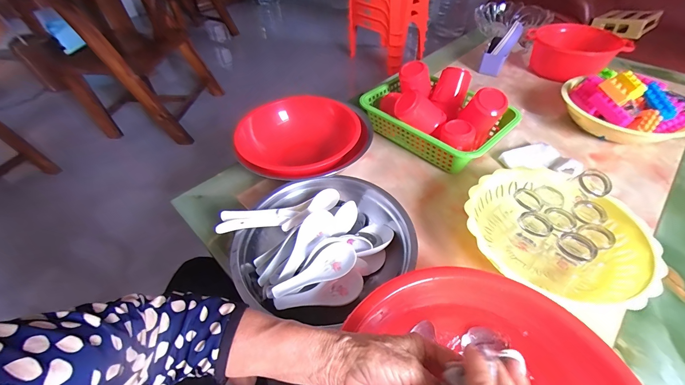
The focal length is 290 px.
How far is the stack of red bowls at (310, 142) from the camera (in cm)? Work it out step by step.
Edge pixels: (233, 147), (370, 125)
Actual size across the line of sight ≈ 30.8 cm
Size in the image = sqrt((370 - 233)^2 + (147 - 125)^2) = 139 px
Depth = focal length * actual size / size in the image = 290 * 30.8 / 139 = 64.3 cm
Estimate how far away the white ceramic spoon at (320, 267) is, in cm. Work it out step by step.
Edge pixels: (276, 298), (349, 244)
Actual size across the line of sight ≈ 12.5 cm
Size in the image = sqrt((349 - 276)^2 + (298 - 244)^2) = 91 px
Depth = focal length * actual size / size in the image = 290 * 12.5 / 91 = 39.8 cm
